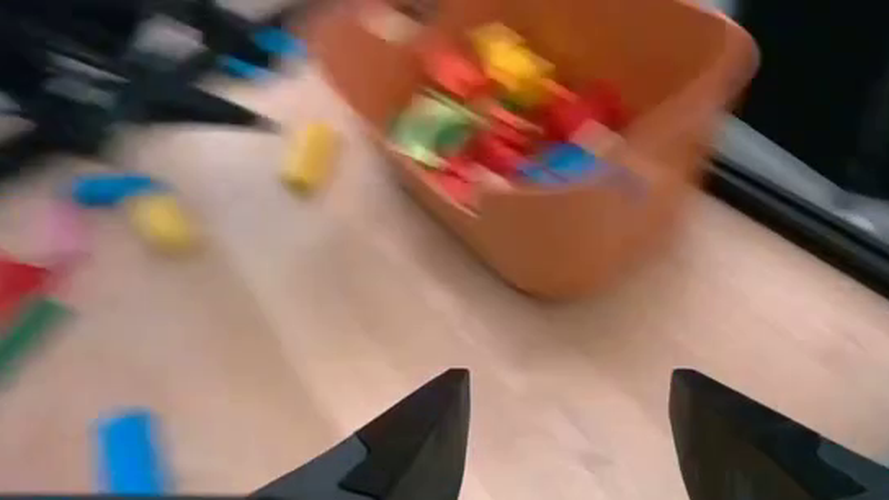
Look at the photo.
### Does the blue block seen at (133, 471) lie on the left-hand or right-hand side of the gripper?
left

### The yellow block seen at (314, 141) on the left side of the tool?
yes

### Tell me the along-axis distance from the gripper's tips to the blue block seen at (133, 471). Answer in cm.
15.3 cm

### fingers to the orange bin seen at (566, 236) how far
Answer in cm.
18.4 cm

### Please tell me the depth of the yellow block seen at (314, 141) as seen from the camera. Answer in cm.
47.0 cm

